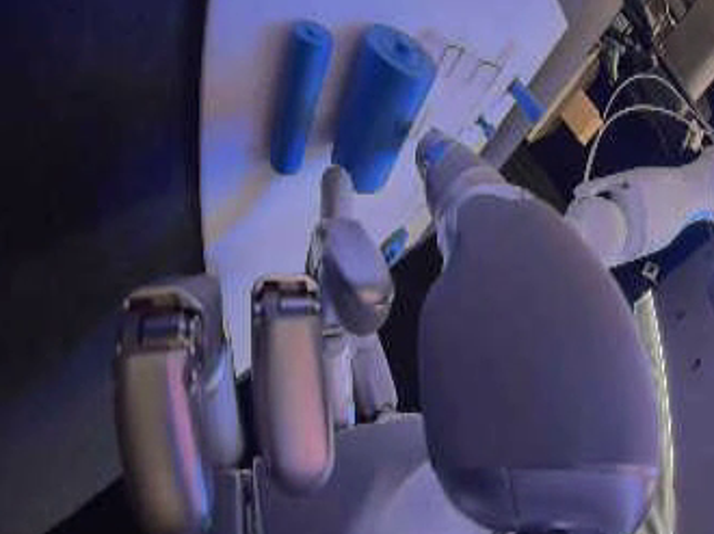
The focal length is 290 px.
[request] What's the span of the peg along its longest direction?
[reply] The physical length of the peg comes to roughly 4.7 centimetres.
[request] Depth reading at the cylinder?
[reply] Seen from the camera, the cylinder lies at a depth of 10.9 centimetres.
[request] How much distance separates the camera from the peg?
[reply] Seen from the camera, the peg lies at a depth of 8.8 centimetres.
